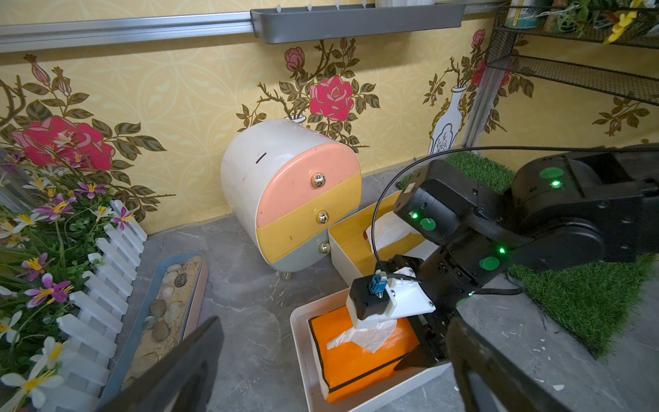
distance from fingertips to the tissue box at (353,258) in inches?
12in
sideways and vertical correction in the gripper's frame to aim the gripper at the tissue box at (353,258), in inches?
2in right, then 7in down
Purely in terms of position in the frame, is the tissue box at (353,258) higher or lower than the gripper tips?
higher
